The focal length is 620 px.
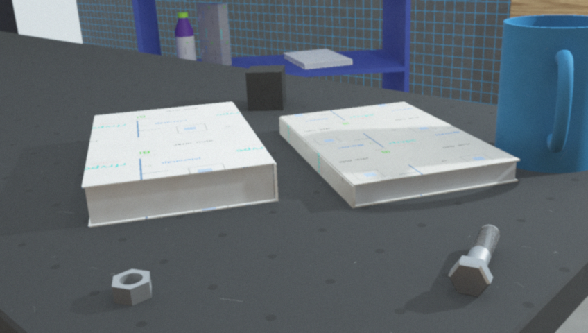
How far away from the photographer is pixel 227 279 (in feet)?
1.139

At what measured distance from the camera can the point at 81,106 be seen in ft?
2.468

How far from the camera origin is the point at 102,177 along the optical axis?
1.400 feet

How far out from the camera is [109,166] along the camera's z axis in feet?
1.465

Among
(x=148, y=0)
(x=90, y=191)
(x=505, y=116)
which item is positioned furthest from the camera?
(x=148, y=0)

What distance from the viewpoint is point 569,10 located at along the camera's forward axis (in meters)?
2.113

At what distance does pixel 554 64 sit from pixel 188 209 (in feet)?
0.936

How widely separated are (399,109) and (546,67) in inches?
6.84

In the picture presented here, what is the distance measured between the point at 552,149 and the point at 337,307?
23.1 centimetres

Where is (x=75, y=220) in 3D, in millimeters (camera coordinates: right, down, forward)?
(-153, 38, 433)

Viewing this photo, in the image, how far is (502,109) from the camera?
1.633 ft

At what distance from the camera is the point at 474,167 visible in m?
0.451

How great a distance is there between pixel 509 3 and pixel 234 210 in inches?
102.90

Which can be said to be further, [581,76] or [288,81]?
[288,81]

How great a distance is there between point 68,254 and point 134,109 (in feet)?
1.204

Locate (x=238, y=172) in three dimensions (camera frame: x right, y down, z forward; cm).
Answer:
(-3.9, 0.4, 43.7)

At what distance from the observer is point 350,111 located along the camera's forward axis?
2.003 ft

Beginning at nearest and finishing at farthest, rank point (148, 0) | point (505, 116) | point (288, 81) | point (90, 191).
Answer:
point (90, 191), point (505, 116), point (288, 81), point (148, 0)

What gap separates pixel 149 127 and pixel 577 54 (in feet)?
1.136

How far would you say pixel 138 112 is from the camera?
59.1 cm

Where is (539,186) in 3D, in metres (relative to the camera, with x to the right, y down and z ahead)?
(0.181, 0.015, 0.456)

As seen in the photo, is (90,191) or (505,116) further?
(505,116)
